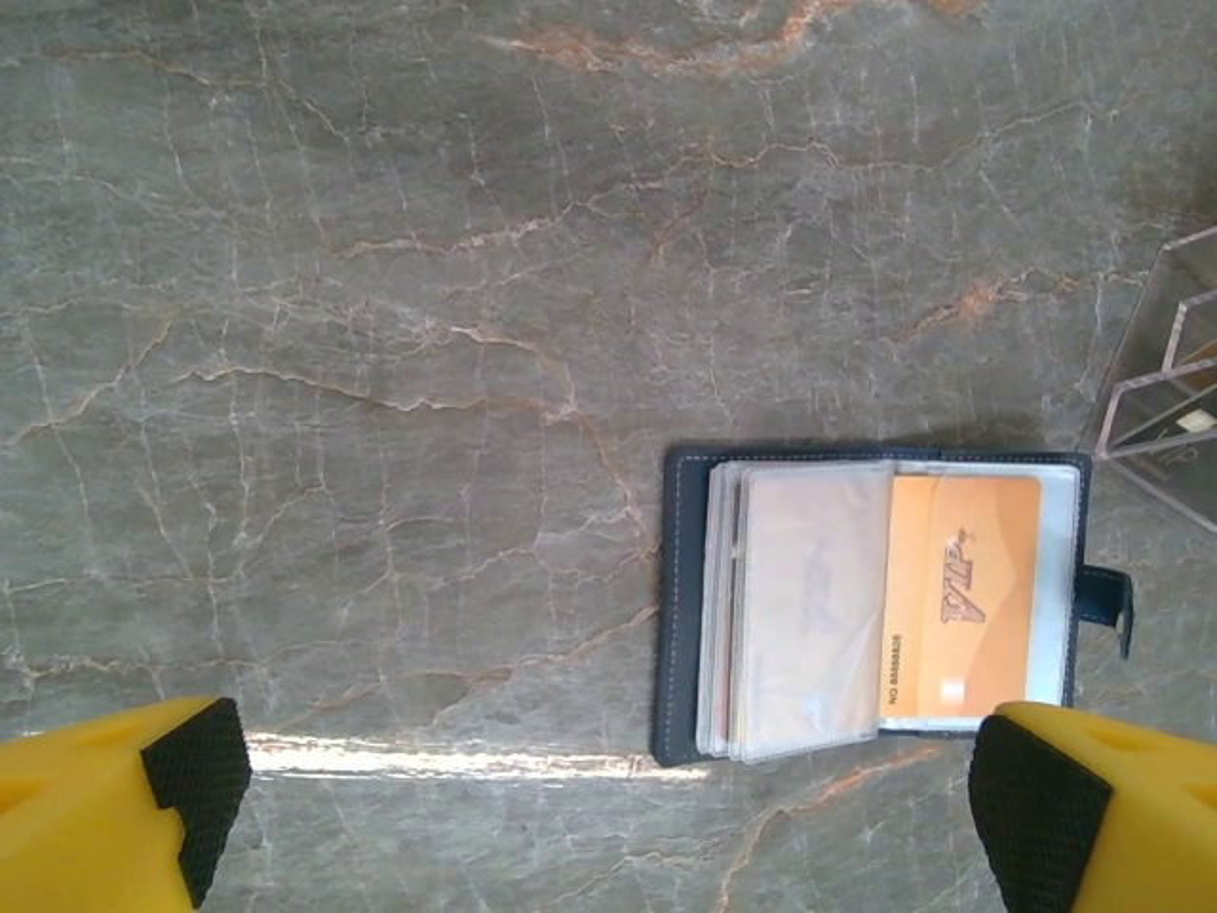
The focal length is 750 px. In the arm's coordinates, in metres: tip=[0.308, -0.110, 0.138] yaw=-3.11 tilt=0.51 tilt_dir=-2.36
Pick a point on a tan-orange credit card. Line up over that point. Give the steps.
Tan-orange credit card: pixel (965, 531)
Going straight down, the gripper lands at: (443, 537)
Offset right in the image ~ 0.174 m
Offset up in the image ~ -0.011 m
Image right, in the arm's axes = (cos(yaw), sin(yaw)) = (cos(-3.11), sin(-3.11)) = (-1.000, -0.032)
Image up, in the arm's axes = (-sin(yaw), cos(yaw)) = (0.032, -1.000)
Move = offset right * image right + offset up * image up = 0.174 * (-1.000, -0.032) + (-0.011) * (0.032, -1.000) = (-0.174, 0.005) m
Goal = tip + move = (0.308, -0.110) + (-0.174, 0.005) = (0.134, -0.105) m
Length of the move = sqrt((-0.174)**2 + 0.005**2) = 0.174 m
Lined up to begin with (within 0.02 m)? 0.174 >= 0.02, so no
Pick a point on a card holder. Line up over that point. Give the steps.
Card holder: pixel (1096, 590)
Going straight down, the gripper lands at: (443, 537)
Offset right in the image ~ 0.225 m
Offset up in the image ~ -0.035 m
Image right, in the arm's axes = (cos(yaw), sin(yaw)) = (cos(-3.11), sin(-3.11)) = (-1.000, -0.032)
Image up, in the arm's axes = (-sin(yaw), cos(yaw)) = (0.032, -1.000)
Move = offset right * image right + offset up * image up = 0.225 * (-1.000, -0.032) + (-0.035) * (0.032, -1.000) = (-0.226, 0.028) m
Goal = tip + move = (0.308, -0.110) + (-0.226, 0.028) = (0.082, -0.082) m
Length of the move = sqrt((-0.226)**2 + 0.028**2) = 0.228 m
Lined up to begin with (within 0.02 m)? 0.228 >= 0.02, so no
